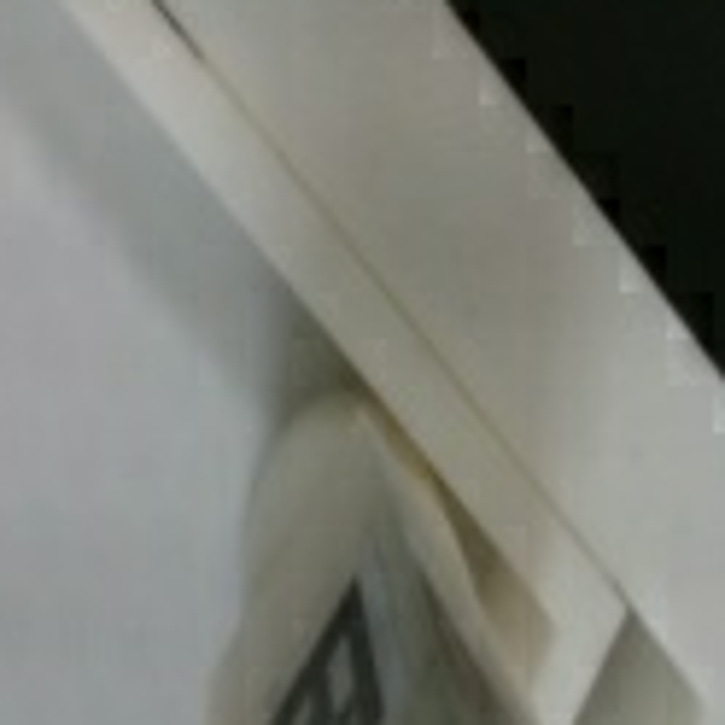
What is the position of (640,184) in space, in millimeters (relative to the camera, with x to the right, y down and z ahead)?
(44, -16, 150)

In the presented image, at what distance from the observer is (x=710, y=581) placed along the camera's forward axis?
130 millimetres

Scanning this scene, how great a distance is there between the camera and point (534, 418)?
124 millimetres

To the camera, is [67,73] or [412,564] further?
[67,73]

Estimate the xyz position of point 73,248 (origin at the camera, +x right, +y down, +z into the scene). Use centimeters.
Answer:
(-4.4, -1.0, 13.7)

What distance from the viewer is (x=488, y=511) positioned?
4.92 inches

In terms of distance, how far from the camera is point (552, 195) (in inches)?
4.74

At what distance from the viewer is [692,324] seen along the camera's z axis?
0.15 m

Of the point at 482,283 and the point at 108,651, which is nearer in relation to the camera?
the point at 482,283

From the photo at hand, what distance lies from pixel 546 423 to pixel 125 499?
0.211 feet

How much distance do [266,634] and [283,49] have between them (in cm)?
4.1

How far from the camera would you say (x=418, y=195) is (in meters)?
0.12

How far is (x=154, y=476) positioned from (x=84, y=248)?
0.02 metres

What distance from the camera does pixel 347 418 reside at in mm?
129

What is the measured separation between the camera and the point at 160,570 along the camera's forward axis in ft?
0.47

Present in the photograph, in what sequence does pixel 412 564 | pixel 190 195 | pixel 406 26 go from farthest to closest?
pixel 190 195 → pixel 406 26 → pixel 412 564

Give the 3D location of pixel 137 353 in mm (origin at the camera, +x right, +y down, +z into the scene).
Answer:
(-35, -1, 140)

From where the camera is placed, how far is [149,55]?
4.43 inches

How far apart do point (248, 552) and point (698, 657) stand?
0.07 meters

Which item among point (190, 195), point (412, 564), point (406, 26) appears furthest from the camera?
point (190, 195)

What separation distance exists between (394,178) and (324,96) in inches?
0.42

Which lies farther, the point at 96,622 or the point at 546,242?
the point at 96,622
